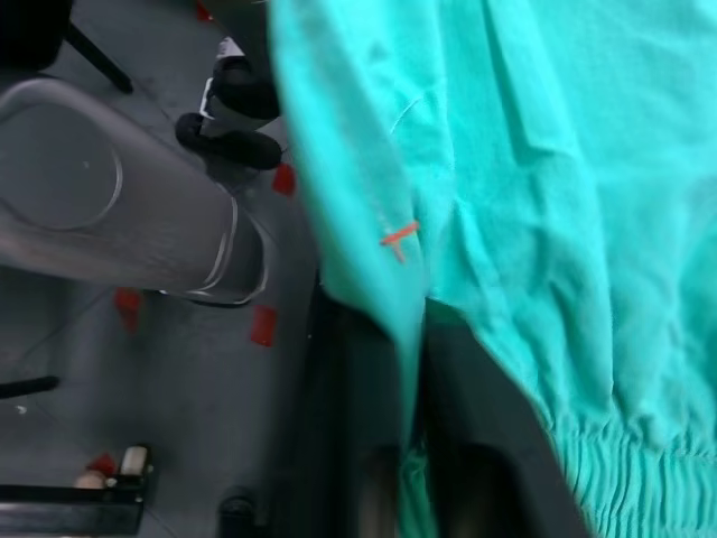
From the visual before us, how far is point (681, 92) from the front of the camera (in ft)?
0.370

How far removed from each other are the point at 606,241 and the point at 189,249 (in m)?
0.219

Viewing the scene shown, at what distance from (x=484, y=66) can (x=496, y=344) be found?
0.230ft

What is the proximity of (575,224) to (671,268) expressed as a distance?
0.030 metres

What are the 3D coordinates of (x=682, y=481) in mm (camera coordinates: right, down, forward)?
(81, 53, 108)

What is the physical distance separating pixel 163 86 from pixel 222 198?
23.09 inches

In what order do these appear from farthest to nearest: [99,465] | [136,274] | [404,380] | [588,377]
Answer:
[99,465] → [136,274] → [588,377] → [404,380]

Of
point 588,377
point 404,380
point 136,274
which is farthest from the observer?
point 136,274

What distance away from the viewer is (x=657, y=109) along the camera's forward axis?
0.113 meters

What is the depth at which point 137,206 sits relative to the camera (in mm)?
213

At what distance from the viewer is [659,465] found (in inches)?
4.19

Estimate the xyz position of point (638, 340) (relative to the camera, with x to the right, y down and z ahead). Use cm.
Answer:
(6.8, 1.8, 10.6)

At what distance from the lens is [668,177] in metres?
0.111

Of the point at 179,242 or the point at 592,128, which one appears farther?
the point at 179,242

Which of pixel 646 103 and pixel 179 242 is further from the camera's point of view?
pixel 179 242

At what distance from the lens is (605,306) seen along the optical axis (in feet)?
0.332

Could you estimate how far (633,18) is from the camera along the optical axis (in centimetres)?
12.2

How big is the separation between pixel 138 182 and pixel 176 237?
0.041 metres

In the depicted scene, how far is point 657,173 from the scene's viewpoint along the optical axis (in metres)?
0.112

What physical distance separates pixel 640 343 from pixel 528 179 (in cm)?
4.8

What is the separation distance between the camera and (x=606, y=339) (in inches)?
3.97

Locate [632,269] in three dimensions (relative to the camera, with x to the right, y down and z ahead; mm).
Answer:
(69, 1, 109)

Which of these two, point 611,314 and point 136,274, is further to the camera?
point 136,274
